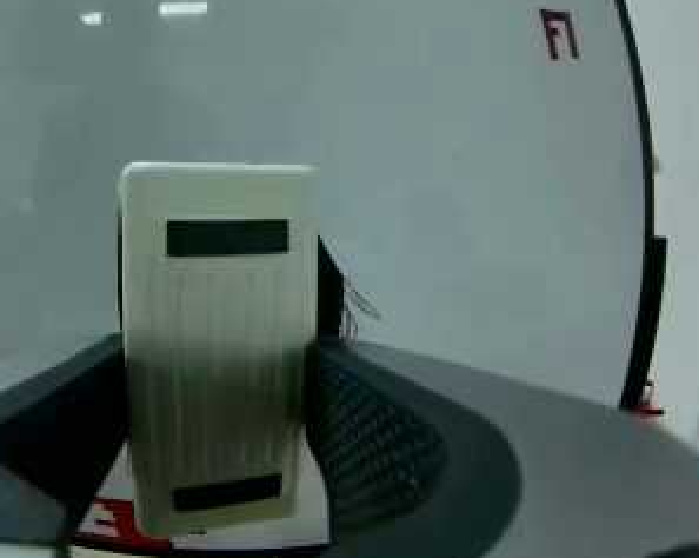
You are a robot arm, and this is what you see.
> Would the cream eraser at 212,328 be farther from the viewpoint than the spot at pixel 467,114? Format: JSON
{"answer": false}
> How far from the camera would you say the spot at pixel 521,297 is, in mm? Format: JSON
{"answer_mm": 405}
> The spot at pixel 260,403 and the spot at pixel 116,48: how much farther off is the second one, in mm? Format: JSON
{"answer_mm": 110}
